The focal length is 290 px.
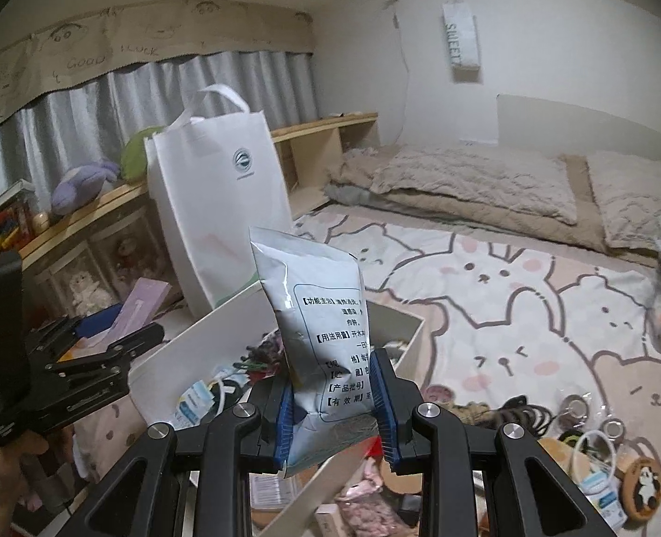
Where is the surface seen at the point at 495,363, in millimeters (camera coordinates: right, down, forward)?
(253, 144, 371)

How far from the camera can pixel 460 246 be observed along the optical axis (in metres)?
0.666

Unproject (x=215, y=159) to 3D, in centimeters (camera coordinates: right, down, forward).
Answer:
(-19.2, -18.4, 43.2)

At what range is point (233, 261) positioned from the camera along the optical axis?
1.673 ft

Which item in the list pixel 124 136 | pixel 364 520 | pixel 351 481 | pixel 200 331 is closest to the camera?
pixel 364 520

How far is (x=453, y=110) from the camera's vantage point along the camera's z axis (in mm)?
1005

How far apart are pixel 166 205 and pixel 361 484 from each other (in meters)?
0.483

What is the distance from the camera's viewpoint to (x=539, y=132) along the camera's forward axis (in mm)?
816

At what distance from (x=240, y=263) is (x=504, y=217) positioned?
2.310ft

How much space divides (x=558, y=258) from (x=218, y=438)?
0.755 m

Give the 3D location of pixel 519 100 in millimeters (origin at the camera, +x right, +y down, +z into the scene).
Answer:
(734, -676, 807)

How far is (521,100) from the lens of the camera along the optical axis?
2.627 ft

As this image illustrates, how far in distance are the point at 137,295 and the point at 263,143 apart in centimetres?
41.7

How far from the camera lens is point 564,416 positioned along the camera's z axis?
23.9 centimetres

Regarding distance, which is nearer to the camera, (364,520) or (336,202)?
(364,520)

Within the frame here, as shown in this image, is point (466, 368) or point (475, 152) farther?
point (475, 152)

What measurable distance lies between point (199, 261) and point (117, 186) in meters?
0.277

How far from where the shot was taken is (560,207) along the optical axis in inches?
24.03

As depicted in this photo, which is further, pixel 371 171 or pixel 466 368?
pixel 371 171

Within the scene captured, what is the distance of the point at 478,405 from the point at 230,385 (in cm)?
32.2

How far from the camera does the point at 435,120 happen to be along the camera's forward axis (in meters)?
1.078

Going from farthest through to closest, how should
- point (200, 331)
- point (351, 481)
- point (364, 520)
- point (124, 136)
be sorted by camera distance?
1. point (124, 136)
2. point (200, 331)
3. point (351, 481)
4. point (364, 520)

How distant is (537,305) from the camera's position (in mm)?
447
